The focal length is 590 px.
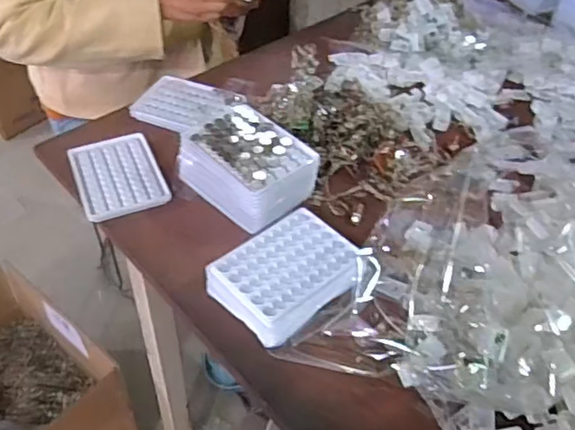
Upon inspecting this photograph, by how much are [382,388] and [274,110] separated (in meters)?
0.36

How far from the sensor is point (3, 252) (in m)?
1.62

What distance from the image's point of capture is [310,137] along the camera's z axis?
2.356 ft

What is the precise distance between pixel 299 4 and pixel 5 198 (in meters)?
1.00

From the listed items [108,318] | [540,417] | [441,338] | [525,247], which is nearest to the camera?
[540,417]

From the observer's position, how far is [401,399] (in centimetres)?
50.2

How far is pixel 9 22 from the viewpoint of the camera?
2.665 feet

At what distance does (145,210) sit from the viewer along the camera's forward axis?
65.1 cm

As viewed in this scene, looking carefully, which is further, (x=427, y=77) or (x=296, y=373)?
(x=427, y=77)

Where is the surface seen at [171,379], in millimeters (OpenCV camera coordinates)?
(-189, 264, 937)

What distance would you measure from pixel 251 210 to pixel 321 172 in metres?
0.12

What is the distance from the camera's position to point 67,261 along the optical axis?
1647 millimetres

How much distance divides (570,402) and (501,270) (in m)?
0.13

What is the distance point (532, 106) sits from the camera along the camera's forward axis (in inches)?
31.18

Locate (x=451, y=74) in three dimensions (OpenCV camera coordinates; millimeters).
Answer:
(225, -197, 843)

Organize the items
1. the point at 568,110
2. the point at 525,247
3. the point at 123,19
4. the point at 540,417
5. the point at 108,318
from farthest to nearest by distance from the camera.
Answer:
the point at 108,318 → the point at 123,19 → the point at 568,110 → the point at 525,247 → the point at 540,417

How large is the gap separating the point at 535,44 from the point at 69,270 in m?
1.25

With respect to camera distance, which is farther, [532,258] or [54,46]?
[54,46]

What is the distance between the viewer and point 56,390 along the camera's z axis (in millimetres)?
1073

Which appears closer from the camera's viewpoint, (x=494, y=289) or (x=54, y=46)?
(x=494, y=289)

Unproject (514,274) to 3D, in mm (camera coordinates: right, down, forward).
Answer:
(203, 53, 555)

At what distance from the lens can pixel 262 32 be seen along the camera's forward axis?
1.55 m

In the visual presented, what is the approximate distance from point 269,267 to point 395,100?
0.37 meters
